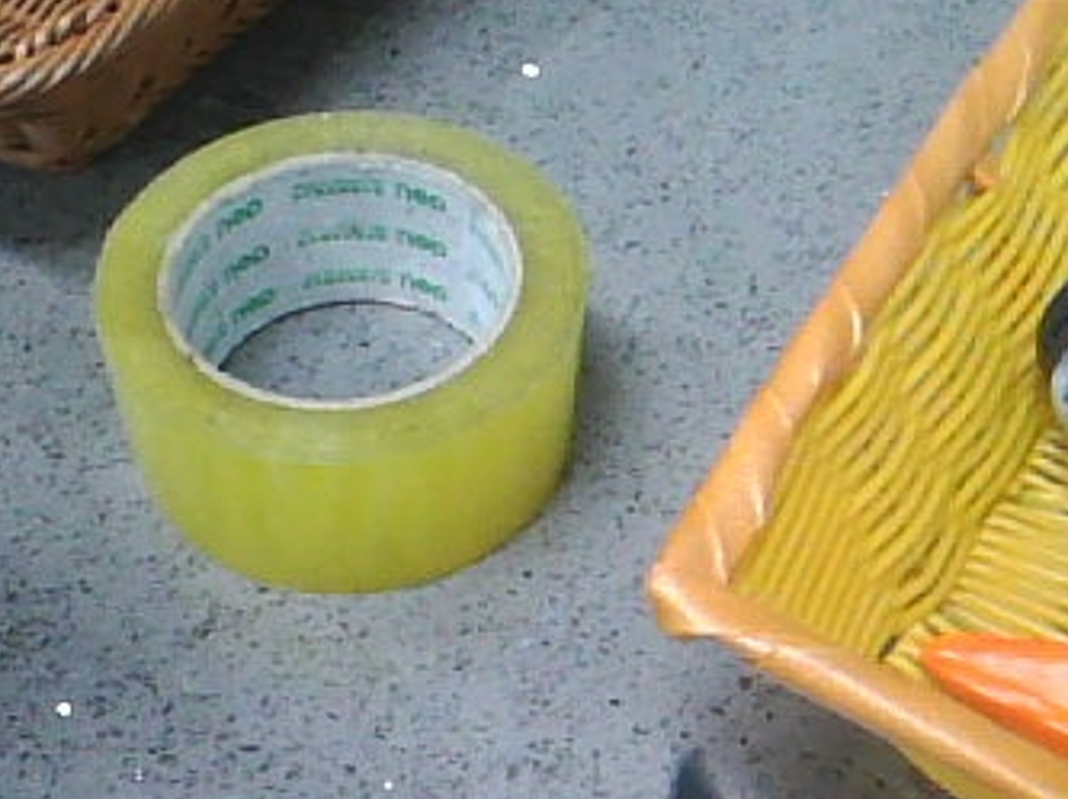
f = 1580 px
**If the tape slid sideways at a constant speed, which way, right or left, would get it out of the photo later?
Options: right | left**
right

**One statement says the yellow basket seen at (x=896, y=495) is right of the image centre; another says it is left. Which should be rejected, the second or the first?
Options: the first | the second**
the second

